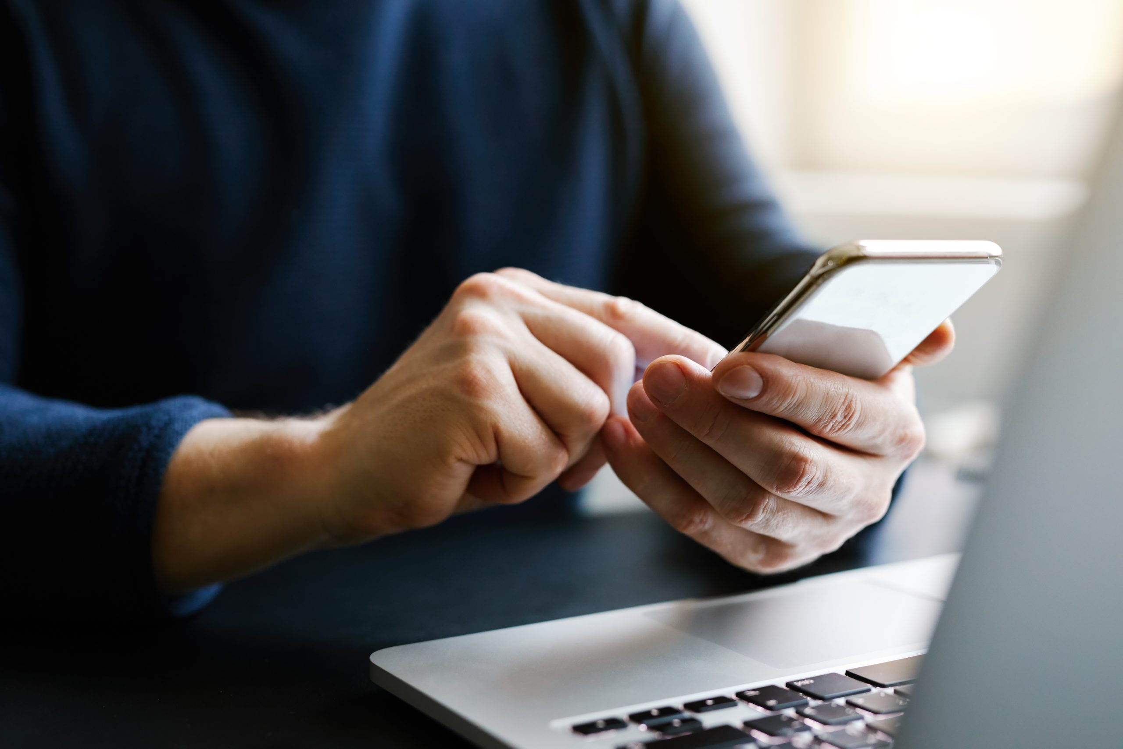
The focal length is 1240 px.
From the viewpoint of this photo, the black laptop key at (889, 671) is 0.376 m away.
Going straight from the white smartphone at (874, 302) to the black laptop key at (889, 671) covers 0.112 m.
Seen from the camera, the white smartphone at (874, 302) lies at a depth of 0.375 m.
